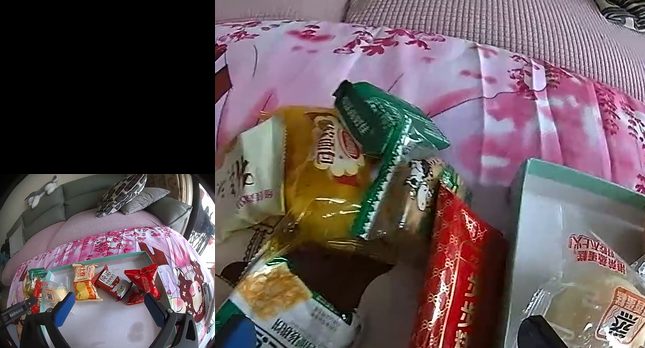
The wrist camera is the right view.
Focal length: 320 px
1. The surface at (596, 148) — depth?
(A) 245 millimeters
(B) 475 millimeters
A
2. Need the farther of the pink cloth at (516, 101) and the red packet at (451, 312) from the camera.
(A) the red packet
(B) the pink cloth
B
3. Tell me whether the cracker pack at (292, 337) is closer to the camera than the surface at (639, 91).
(A) No
(B) Yes
B
4. For this image, determine the depth of the surface at (525, 68).
(A) 296 millimeters
(B) 190 millimeters
(C) 460 millimeters
(D) 716 millimeters
A
5. Please verify whether the lens is less than 200 millimeters from the surface at (450, 32).
(A) No
(B) Yes
A
6. Are the camera and the surface at (601, 280) separated by more than 80 millimeters?
(A) Yes
(B) No
A
7. Estimate the distance from the camera to the surface at (264, 34).
(A) 153 millimeters
(B) 500 millimeters
(C) 277 millimeters
C
